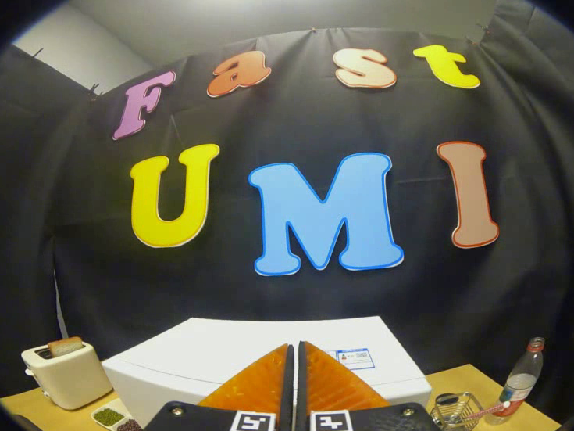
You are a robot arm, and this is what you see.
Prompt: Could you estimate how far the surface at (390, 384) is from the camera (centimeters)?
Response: Roughly 17.9 centimeters from the viewpoint.

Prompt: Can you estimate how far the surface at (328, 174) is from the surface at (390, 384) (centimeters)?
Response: About 48.3 centimeters.

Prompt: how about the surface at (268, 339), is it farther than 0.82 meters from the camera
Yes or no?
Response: no

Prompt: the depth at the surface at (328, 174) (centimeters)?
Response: Roughly 56.4 centimeters from the viewpoint.

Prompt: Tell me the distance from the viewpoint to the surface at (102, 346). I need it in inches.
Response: That's 23.7 inches.

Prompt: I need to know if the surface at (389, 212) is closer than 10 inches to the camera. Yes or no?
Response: no

